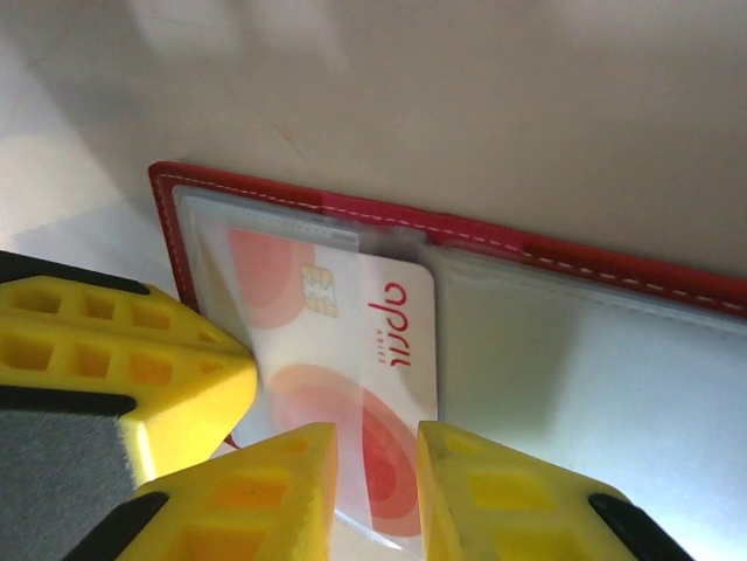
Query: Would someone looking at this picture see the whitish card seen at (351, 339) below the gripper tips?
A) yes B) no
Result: B)
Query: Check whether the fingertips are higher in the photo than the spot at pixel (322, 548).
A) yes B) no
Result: A)
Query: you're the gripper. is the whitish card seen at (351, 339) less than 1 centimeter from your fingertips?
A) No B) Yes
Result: A)
